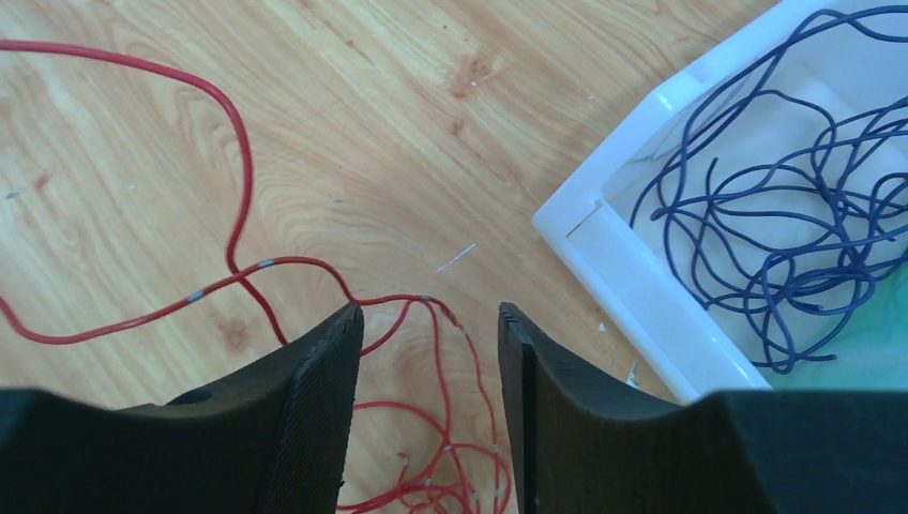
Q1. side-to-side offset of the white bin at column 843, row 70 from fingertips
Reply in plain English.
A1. Laterally, the white bin lies away from the gripper tips by 0.176 m to the right.

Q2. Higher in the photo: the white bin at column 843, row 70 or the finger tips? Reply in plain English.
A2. The white bin at column 843, row 70 is higher in the photo.

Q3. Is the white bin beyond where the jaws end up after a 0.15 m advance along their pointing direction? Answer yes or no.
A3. No

